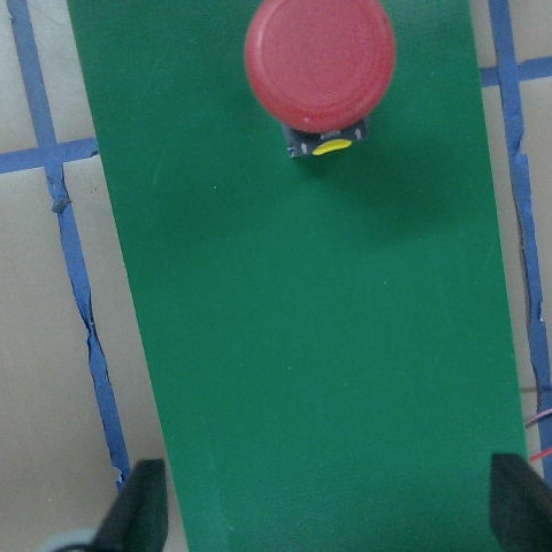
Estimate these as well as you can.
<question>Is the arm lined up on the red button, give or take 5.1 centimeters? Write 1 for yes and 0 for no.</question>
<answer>0</answer>
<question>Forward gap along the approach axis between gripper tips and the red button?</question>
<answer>0.9 centimeters.</answer>
